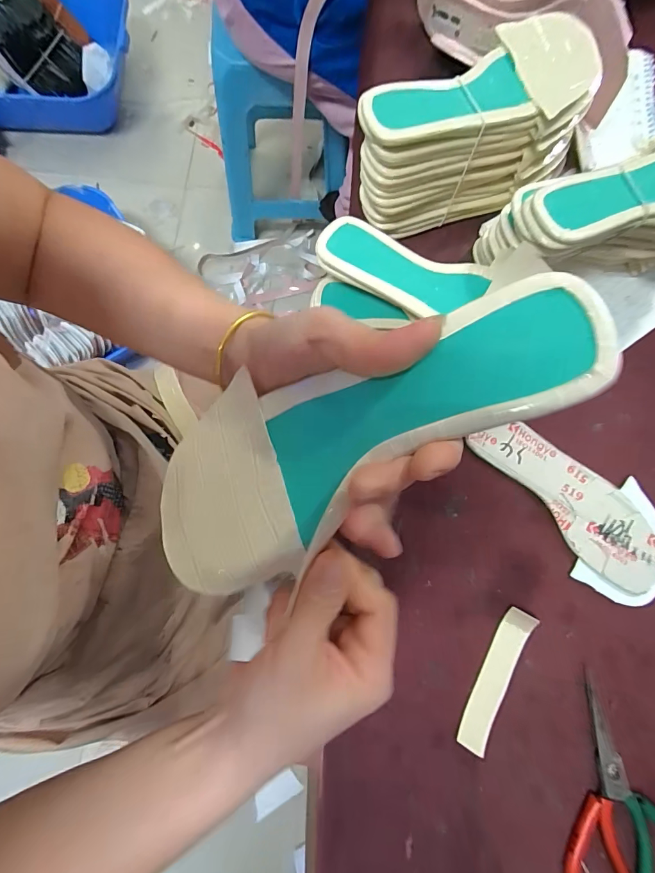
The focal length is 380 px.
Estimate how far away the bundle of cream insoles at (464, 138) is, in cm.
38.6
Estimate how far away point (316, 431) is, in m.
0.18
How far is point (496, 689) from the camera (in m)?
0.33
